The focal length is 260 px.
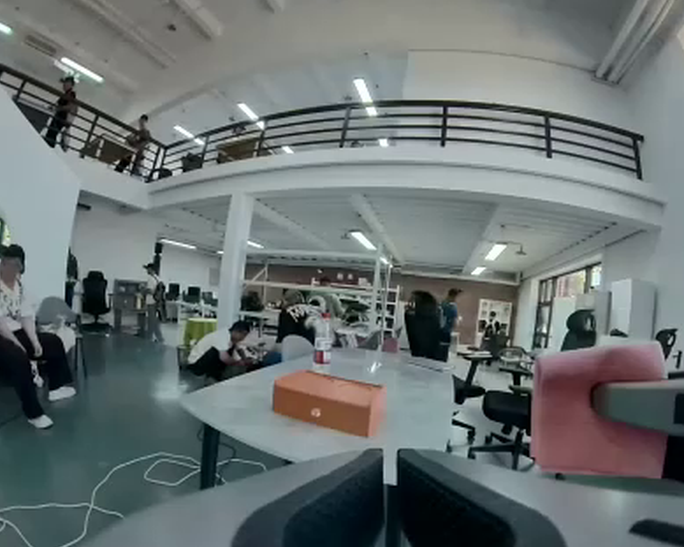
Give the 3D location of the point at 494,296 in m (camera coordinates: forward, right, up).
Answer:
(5.170, 3.306, -0.415)

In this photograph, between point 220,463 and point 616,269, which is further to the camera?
point 616,269

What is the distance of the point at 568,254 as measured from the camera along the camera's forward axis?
12.861 feet

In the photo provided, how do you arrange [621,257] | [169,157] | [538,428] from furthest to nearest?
1. [169,157]
2. [621,257]
3. [538,428]

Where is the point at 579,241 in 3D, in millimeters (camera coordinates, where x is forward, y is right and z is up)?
(3606, 4077, 740)

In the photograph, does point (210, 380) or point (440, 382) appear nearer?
point (440, 382)

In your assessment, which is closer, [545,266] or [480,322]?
[545,266]

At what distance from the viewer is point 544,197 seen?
2.370 m

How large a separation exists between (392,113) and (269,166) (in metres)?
1.775

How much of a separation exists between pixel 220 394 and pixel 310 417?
0.907 feet

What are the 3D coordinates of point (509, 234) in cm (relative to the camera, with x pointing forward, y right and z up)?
(421.7, 293.4, 79.2)

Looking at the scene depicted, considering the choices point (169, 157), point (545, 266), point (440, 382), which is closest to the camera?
point (440, 382)

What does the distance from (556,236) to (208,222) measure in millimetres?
6745

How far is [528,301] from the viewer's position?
15.129ft

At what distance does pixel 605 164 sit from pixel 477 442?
3552mm

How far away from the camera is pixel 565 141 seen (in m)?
2.498

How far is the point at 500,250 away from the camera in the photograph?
4.052 metres

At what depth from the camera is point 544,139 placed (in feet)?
8.558

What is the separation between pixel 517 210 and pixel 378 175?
205.2 centimetres

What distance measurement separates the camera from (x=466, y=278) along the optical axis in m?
5.461

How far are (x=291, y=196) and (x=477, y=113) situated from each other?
8.714ft

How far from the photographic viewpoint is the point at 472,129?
2.959 m

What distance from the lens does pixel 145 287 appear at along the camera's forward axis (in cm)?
505.9
